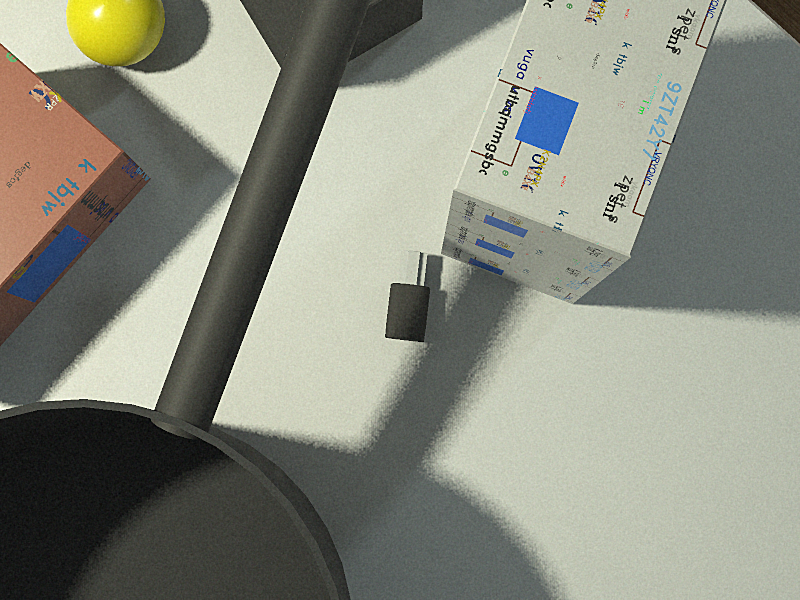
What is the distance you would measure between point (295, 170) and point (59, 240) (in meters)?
0.135

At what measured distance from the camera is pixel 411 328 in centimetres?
63.3

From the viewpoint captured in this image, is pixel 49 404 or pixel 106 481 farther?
pixel 106 481

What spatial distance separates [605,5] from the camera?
1.593 ft

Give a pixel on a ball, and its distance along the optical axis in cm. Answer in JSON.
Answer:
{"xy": [115, 29], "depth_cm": 61.8}

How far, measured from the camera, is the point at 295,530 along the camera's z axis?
633 mm

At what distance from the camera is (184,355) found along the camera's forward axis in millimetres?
527

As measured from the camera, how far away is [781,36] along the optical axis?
2.158 feet

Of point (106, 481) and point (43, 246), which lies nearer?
point (43, 246)

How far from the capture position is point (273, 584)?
631 mm

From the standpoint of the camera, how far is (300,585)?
0.631 m

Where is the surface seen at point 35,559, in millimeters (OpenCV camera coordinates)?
(-160, 114, 633)

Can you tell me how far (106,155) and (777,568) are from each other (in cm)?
33.9

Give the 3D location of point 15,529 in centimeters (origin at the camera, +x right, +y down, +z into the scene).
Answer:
(-16.9, 10.1, 63.4)

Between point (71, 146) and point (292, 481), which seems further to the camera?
point (292, 481)

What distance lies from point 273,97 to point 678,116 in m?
0.144

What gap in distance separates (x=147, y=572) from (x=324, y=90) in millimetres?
240

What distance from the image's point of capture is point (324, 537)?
0.585 metres
